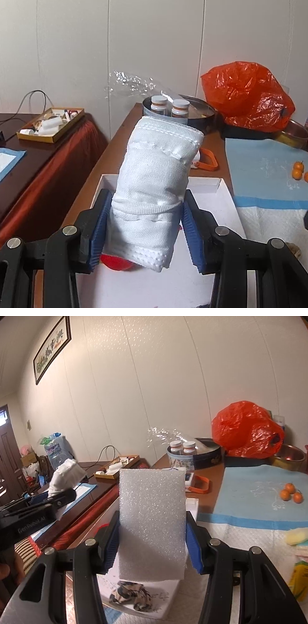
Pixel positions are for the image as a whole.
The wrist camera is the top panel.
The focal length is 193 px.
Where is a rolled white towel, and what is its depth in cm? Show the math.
Pixel: (156, 185)
Endpoints: (116, 184), (183, 201)
Size in pixels = sqrt((183 - 116)^2 + (201 - 184)^2) = 69 px
True size: about 3.7 cm
Depth = focal length * true size / size in pixels = 193 * 3.7 / 69 = 10.3 cm
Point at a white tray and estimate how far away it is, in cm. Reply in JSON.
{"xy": [225, 195], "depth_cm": 35.0}
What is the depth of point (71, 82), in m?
0.852
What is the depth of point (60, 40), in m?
0.743
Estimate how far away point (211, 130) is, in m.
0.648
